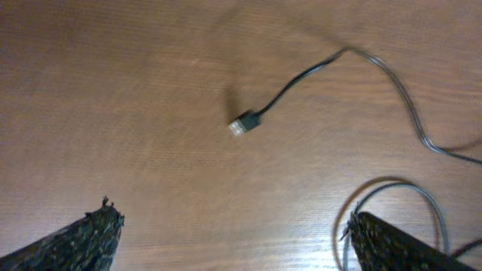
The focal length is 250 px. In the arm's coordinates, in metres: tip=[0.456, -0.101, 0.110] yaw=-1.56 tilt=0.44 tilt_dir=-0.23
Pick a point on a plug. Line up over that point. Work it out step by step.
Plug: pixel (248, 120)
Going straight down, the gripper lands at: (224, 171)
Gap right in the picture ≈ 0.018 m
Gap up in the picture ≈ 0.044 m
Picture right, in the arm's axes = (cos(yaw), sin(yaw)) = (cos(-1.56), sin(-1.56)) = (0.011, -1.000)
Picture up, in the arm's axes = (-sin(yaw), cos(yaw)) = (1.000, 0.011)
Move = gap right × picture right + gap up × picture up = 0.018 × (0.011, -1.000) + 0.044 × (1.000, 0.011) = (0.044, -0.018) m
New position = tip + move = (0.456, -0.101) + (0.044, -0.018) = (0.500, -0.119) m
Distance to move = √(0.044² + (-0.018)²) = 0.048 m
Lined up before moving (within 0.02 m)? 0.048 ≥ 0.02, so no
